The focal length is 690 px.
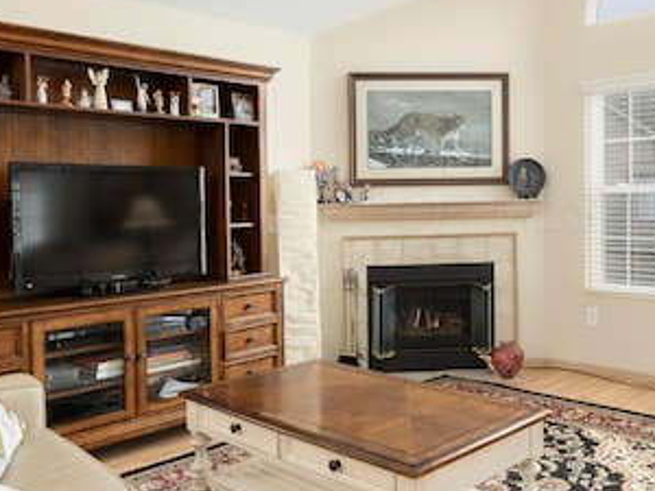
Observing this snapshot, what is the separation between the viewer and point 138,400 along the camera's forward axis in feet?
12.4

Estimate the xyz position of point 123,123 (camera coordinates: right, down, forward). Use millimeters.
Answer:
(-1128, -708, 4184)

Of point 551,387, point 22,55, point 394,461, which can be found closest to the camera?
point 394,461

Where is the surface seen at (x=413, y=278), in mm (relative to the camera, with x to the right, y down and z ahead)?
(645, 236, 4997)

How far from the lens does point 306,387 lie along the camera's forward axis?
286cm

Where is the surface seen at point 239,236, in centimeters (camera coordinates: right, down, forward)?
(-54, -6, 464)

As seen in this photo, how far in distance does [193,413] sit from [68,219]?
1.34 m

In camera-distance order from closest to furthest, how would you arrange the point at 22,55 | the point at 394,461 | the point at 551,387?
the point at 394,461
the point at 22,55
the point at 551,387

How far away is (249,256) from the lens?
4.57 meters

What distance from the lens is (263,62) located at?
4.83m

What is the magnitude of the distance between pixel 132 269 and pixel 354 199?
1694 millimetres

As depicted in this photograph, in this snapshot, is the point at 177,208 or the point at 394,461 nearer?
the point at 394,461

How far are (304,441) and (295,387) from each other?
1.67ft

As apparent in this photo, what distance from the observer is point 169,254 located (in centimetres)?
404

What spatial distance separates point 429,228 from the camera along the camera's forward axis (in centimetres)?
499

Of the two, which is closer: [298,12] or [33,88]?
[33,88]

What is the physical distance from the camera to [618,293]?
14.9 feet

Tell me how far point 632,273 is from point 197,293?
113 inches

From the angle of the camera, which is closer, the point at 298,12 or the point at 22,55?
the point at 22,55

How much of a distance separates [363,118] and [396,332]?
158cm

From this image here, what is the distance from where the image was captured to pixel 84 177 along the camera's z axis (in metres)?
3.75

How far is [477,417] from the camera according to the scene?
2365 mm

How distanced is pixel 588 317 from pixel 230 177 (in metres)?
2.64
